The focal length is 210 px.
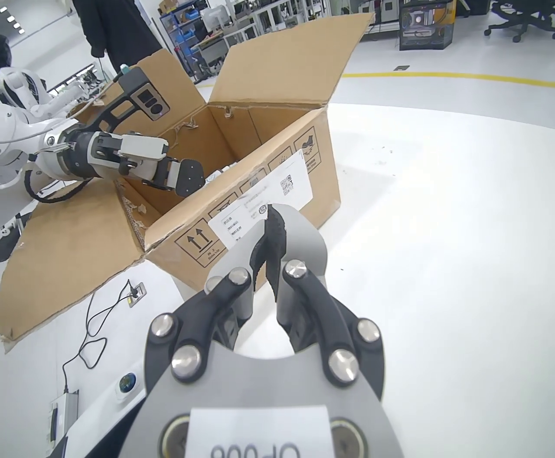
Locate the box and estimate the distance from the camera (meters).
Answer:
[304, 143], 0.220 meters

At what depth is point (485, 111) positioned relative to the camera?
116.5 cm

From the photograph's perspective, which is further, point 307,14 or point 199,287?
point 307,14

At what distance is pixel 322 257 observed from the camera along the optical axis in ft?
0.316

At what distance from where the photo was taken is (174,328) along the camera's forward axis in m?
0.064

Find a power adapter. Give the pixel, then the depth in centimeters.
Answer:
(65, 403), 84.4 centimeters

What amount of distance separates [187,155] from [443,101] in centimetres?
182.0

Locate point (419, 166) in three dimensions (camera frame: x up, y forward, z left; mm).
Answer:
(92, 325, -243)

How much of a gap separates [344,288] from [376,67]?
8.663 feet

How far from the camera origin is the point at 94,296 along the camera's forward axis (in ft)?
4.324

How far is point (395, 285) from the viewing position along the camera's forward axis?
0.235m

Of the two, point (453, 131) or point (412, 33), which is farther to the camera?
point (412, 33)

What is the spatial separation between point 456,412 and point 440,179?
0.284 metres

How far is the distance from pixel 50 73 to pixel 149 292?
6.735 metres

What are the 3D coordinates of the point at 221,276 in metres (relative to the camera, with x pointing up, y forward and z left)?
(-0.022, 0.086, 0.020)

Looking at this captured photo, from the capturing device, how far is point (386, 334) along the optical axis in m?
0.209

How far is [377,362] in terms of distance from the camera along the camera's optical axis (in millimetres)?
61

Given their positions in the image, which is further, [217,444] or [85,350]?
[85,350]

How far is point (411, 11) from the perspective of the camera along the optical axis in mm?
1842
